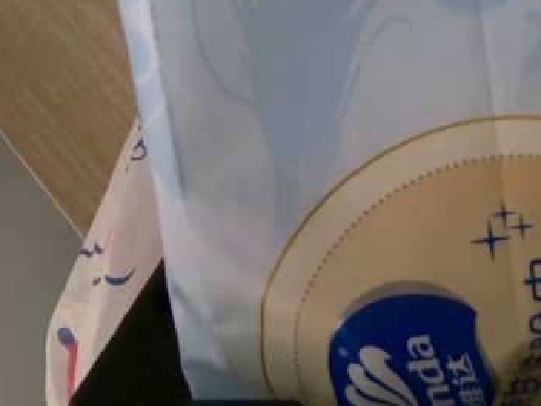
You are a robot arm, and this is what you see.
Question: How far does the camera sit from the surface at [17, 106]? (in centimetres) Format: JSON
Answer: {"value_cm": 31.5}

Question: How far does the camera sit from the surface at [19, 120]? (in centimetres) Format: JSON
Answer: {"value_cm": 31.2}

Question: How far does the camera sit from the surface at [86, 126]? (in centimetres) Format: JSON
Answer: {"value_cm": 29.9}

Question: How far does the camera sit from the surface at [106, 28]? (in centimetres) Format: JSON
Answer: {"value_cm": 31.0}

Question: How far does the camera sit from the surface at [40, 126]? (in centimetres) Format: JSON
Answer: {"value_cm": 30.7}

Question: how far between the surface at [86, 126] and the surface at [106, 28]
(in centimetres) Format: JSON
Answer: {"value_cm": 6.2}

Question: Work out how far the surface at [40, 126] is from the surface at [19, 120]. (in centimetres) Format: JSON
Answer: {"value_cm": 1.5}

